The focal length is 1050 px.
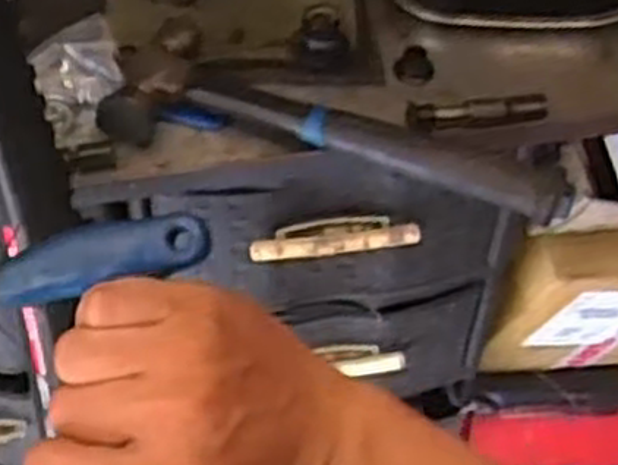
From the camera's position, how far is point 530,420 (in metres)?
1.435

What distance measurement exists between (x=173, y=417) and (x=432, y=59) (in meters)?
0.577

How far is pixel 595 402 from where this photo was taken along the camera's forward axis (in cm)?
144.3

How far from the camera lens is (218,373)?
1.223 ft

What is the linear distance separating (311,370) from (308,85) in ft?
1.571

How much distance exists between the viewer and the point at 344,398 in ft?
1.368

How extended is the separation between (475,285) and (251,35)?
34.8 centimetres

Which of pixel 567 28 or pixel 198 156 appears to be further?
pixel 567 28

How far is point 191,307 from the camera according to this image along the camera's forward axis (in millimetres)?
386

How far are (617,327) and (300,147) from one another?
58.4cm

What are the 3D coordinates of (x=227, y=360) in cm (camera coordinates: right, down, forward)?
(-2.9, 4.5, 37.8)

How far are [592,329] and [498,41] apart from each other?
47.2 cm

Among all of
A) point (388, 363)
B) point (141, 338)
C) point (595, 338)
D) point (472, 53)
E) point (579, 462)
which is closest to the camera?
point (141, 338)

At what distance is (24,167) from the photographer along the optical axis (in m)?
0.706

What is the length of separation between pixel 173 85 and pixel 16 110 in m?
0.145

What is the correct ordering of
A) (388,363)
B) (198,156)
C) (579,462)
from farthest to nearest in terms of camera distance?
(579,462) → (388,363) → (198,156)

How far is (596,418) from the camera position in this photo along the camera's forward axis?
1465 mm

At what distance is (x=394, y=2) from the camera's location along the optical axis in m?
0.901

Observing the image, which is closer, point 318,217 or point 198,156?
point 198,156

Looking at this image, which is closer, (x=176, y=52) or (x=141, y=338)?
(x=141, y=338)

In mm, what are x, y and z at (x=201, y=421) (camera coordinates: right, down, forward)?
(-37, 64, 364)

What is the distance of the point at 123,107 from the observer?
790 mm

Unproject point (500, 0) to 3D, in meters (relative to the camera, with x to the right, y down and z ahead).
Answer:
(0.244, -0.299, 1.377)
